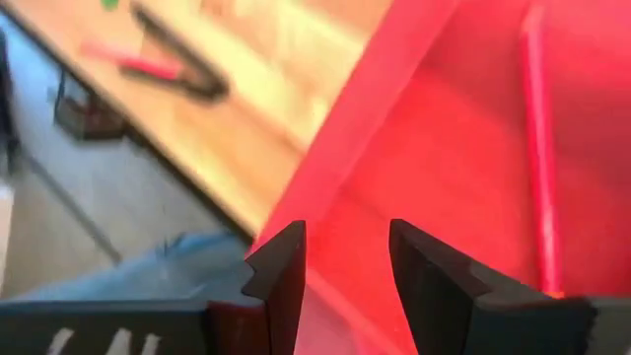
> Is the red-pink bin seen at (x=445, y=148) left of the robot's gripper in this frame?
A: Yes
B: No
B
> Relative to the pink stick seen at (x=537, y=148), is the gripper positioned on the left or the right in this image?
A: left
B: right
A
